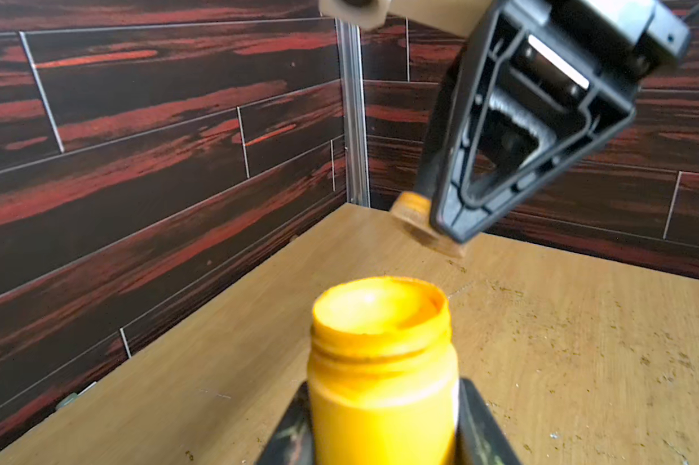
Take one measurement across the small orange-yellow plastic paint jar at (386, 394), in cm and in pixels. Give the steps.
Actual size ≈ 2.9 cm
Edge pixels: (310, 402), (457, 387)
Apparent size = sqrt((457 - 310)^2 + (402 - 387)^2) = 148 px
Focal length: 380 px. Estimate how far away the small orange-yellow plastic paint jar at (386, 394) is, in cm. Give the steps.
Depth = focal length * actual size / apparent size = 380 * 2.9 / 148 = 7.4 cm
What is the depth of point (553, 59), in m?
0.141
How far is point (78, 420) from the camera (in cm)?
40.6
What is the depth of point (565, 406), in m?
0.398
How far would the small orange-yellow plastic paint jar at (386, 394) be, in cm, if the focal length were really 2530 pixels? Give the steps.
Depth = focal length * actual size / apparent size = 2530 * 2.9 / 148 = 49.6 cm
